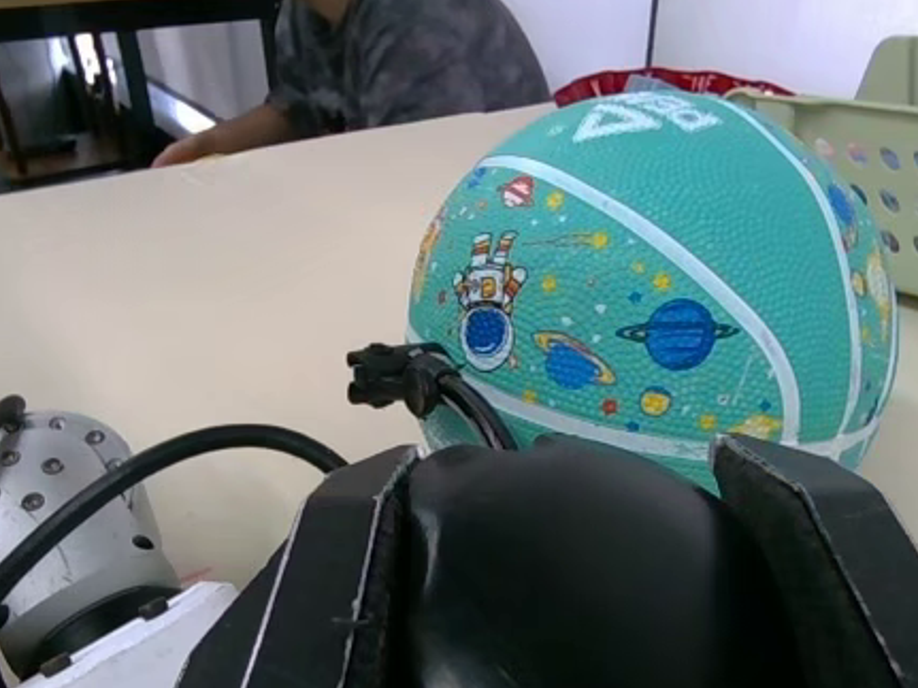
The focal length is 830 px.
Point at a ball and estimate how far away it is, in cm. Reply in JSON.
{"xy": [650, 275], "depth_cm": 23.4}
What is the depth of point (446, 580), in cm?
7.2
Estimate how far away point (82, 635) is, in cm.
21.1
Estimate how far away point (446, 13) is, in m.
1.050
